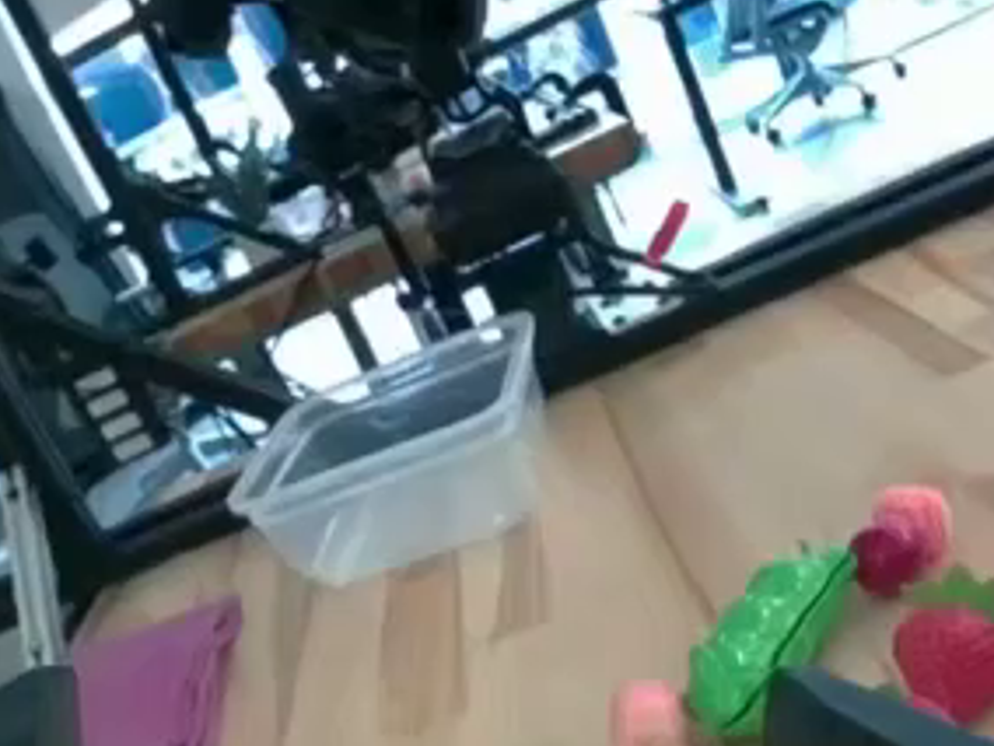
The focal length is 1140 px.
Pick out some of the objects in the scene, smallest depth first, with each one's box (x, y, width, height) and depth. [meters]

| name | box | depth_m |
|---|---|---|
| green bumpy vegetable | [686, 546, 168, 196] | 0.375 |
| red round fruit | [850, 525, 74, 74] | 0.391 |
| pink toy fruit | [872, 487, 80, 87] | 0.402 |
| clear plastic container | [228, 315, 314, 270] | 0.562 |

